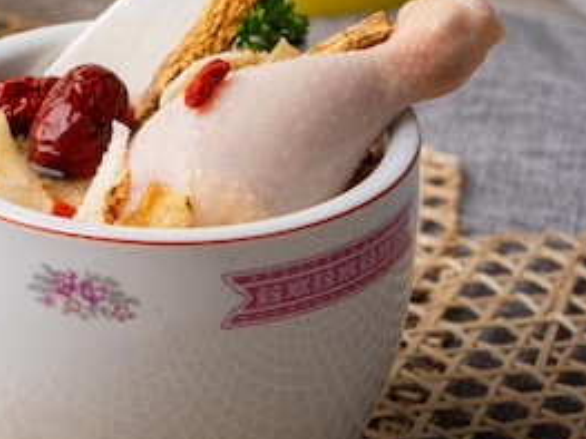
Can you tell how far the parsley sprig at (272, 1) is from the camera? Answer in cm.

67.5

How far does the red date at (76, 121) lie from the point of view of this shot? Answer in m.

0.655

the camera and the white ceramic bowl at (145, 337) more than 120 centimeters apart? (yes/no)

no

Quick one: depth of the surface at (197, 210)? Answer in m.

0.634

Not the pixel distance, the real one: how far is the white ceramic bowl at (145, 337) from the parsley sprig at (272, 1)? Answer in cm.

9.6

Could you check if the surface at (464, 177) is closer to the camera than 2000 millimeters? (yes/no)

yes

